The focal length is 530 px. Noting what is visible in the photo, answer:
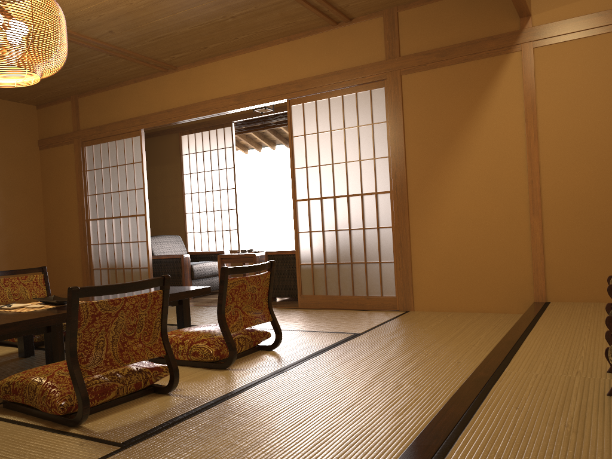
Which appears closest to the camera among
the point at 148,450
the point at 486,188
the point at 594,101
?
the point at 148,450

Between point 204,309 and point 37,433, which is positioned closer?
point 37,433

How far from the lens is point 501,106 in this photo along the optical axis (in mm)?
3967

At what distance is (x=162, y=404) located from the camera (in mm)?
2269

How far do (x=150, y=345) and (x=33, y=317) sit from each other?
0.74m

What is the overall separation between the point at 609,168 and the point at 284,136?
5.74 m

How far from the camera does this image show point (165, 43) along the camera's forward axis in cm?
486

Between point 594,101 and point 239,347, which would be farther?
point 594,101

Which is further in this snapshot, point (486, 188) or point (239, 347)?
point (486, 188)

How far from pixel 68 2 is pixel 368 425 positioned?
373cm

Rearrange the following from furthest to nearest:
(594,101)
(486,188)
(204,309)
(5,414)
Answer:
(204,309) → (486,188) → (594,101) → (5,414)

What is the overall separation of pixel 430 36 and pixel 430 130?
29.3 inches

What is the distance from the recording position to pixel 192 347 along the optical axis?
2870 millimetres

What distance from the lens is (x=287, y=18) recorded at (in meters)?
4.45

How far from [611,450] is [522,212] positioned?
2785 mm

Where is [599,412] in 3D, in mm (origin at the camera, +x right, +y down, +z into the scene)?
(907, 533, 1637)

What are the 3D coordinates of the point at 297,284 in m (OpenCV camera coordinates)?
(-0.08, 0.41, 4.93)

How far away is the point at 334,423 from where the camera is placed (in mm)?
1932

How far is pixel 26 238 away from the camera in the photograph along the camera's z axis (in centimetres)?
654

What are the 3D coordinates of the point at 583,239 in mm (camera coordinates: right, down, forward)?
(1954, -1, 3730)

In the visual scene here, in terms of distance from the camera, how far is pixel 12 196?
21.0 ft

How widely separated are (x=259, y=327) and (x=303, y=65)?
2389 millimetres

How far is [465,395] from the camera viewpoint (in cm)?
187
